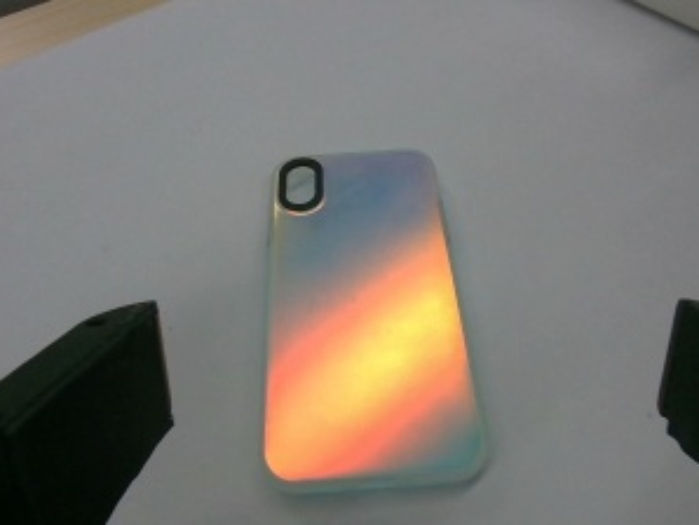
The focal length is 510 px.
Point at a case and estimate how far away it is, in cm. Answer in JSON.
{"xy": [374, 322], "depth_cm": 19.4}
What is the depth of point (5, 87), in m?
0.276
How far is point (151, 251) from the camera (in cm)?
21.6
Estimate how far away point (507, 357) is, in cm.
19.2
